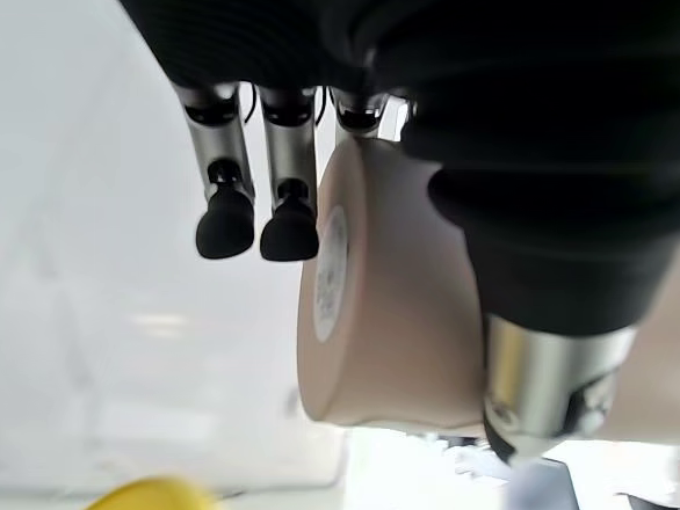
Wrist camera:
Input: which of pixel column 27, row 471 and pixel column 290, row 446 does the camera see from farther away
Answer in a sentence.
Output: The farther one is pixel column 290, row 446.
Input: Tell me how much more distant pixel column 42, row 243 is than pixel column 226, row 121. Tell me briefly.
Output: by 14.8 inches
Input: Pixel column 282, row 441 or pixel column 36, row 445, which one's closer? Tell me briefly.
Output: Pixel column 36, row 445, it seems.
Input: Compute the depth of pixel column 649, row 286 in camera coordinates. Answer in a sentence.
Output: The camera is 2.6 inches from pixel column 649, row 286.
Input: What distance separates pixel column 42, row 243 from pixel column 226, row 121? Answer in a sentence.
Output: My estimate is 20.4 inches.
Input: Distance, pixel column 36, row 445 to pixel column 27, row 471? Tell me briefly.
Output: Approximately 1.2 inches.
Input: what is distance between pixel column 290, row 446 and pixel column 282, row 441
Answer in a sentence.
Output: I get 1.3 inches.
